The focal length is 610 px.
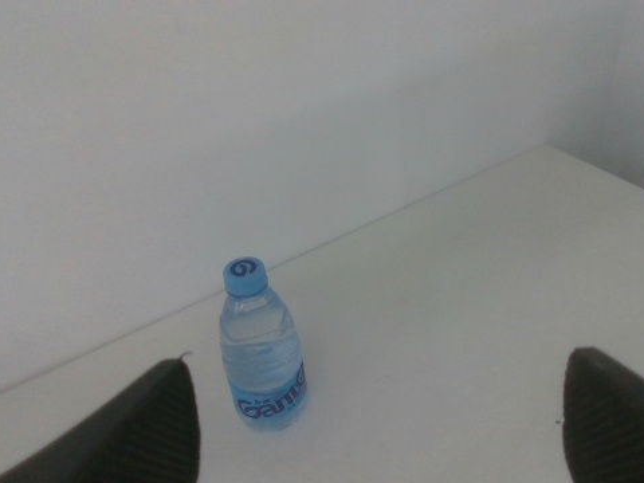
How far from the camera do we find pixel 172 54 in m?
0.534

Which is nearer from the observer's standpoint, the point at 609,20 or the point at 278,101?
the point at 278,101

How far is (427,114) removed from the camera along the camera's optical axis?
28.77 inches

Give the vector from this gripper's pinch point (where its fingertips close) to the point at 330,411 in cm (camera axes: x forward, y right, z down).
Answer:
(43.3, -0.5, 12.5)

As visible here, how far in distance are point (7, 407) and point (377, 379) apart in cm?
35.9

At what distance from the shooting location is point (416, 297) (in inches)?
25.67

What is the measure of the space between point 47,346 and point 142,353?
0.293 feet

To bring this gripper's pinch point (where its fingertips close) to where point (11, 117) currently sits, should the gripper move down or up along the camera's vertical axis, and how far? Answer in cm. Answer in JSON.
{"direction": "up", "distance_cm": 12.6}

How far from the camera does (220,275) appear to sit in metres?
0.694

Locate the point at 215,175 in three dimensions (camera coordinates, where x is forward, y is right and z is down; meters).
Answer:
(0.621, -0.107, -0.067)

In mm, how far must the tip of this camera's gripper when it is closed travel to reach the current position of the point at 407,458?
417

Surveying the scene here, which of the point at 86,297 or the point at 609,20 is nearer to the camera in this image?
the point at 86,297

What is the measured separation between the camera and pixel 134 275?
635 mm

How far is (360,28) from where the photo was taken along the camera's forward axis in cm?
61.9

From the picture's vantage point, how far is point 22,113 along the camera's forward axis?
19.65 inches

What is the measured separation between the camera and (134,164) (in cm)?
57.1

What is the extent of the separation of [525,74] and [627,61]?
0.728 feet

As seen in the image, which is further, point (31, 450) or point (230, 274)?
point (31, 450)

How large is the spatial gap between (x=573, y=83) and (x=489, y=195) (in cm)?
22.7

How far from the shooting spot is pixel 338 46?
61.6 centimetres

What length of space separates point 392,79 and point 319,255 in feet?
0.722

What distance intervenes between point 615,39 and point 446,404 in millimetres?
616

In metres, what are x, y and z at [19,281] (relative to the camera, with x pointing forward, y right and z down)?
(0.575, -0.273, 0.036)

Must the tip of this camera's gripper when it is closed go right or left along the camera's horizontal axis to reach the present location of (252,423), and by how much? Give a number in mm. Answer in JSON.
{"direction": "left", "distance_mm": 72}

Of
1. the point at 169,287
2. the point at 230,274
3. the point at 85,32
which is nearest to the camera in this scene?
the point at 230,274

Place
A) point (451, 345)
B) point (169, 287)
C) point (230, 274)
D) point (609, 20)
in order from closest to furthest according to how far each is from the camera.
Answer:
point (230, 274), point (451, 345), point (169, 287), point (609, 20)

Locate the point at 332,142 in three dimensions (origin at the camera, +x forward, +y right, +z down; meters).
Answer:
(0.676, 0.011, -0.110)
